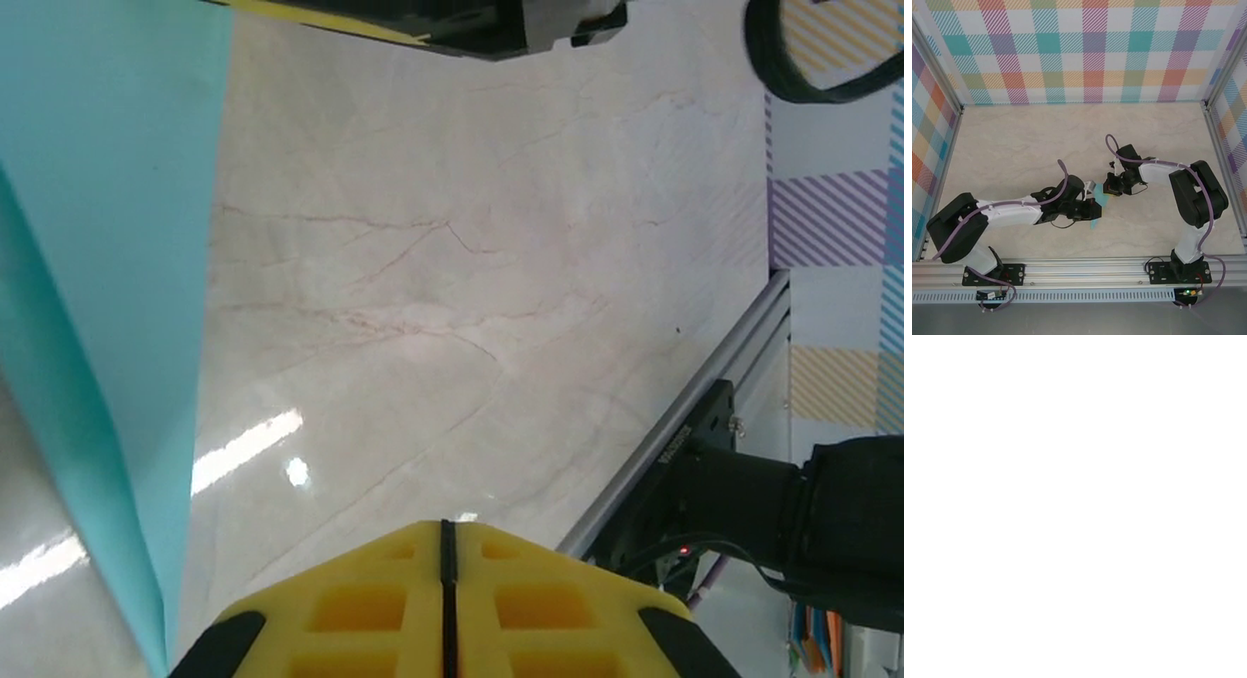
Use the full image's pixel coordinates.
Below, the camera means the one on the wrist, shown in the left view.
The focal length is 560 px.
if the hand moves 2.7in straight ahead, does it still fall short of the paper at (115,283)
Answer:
no
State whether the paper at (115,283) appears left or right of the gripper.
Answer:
left
